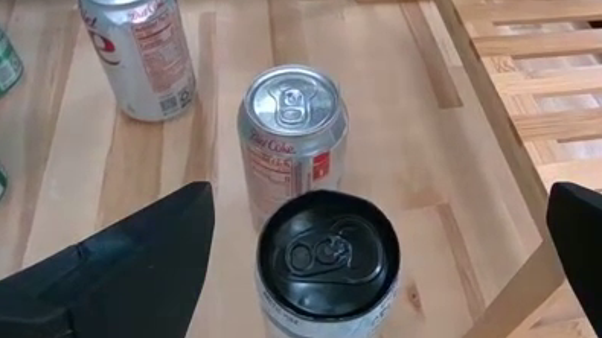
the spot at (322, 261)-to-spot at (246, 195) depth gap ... 7.8 inches
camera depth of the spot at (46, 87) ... 17.8 inches
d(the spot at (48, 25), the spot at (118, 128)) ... 6.4 inches
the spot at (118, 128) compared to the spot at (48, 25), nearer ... the spot at (118, 128)
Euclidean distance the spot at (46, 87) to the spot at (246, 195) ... 8.4 inches
